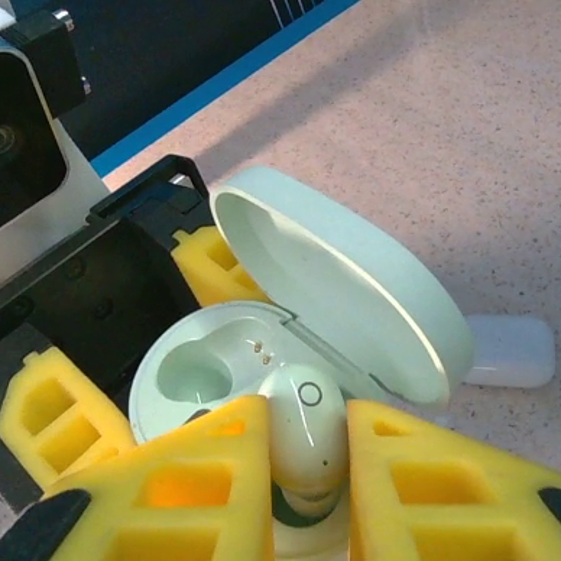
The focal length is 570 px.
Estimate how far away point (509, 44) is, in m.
0.56
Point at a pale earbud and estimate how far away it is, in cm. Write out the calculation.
Position in the image: (308, 437)
Edges: (297, 365), (320, 515)
Span in the image = sqrt((320 - 297)^2 + (515 - 365)^2) = 152 px
Actual span: about 2.4 cm
Distance from the camera = focal length * actual span / span in the image = 570 * 2.4 / 152 = 9.0 cm
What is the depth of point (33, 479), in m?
0.11
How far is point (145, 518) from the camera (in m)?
0.06
